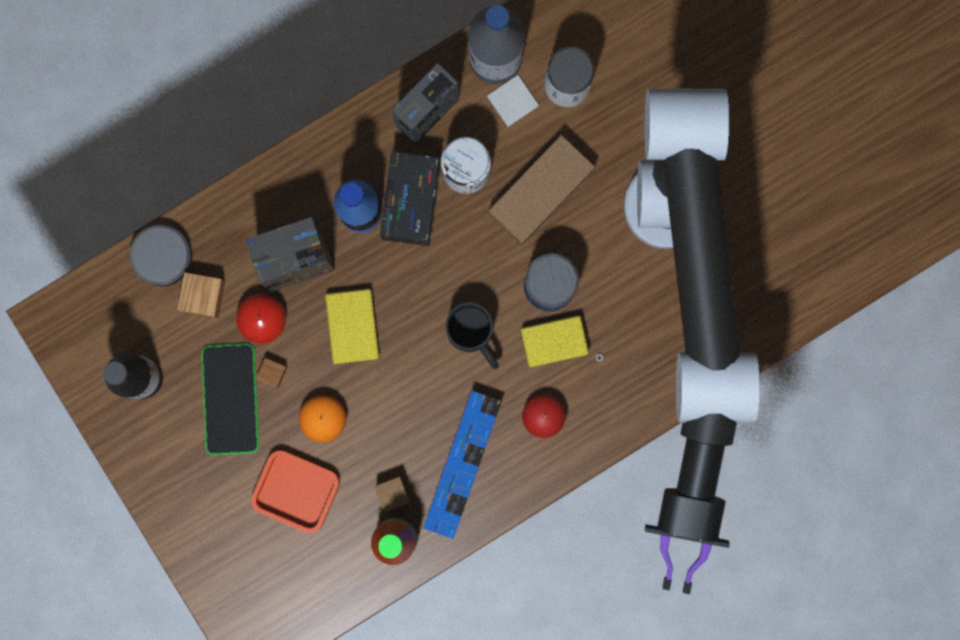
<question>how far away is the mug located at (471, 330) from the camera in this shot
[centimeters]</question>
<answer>303 centimeters.</answer>
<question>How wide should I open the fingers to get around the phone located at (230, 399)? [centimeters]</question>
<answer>7 centimeters.</answer>
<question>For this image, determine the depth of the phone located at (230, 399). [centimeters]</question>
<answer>302 centimeters.</answer>
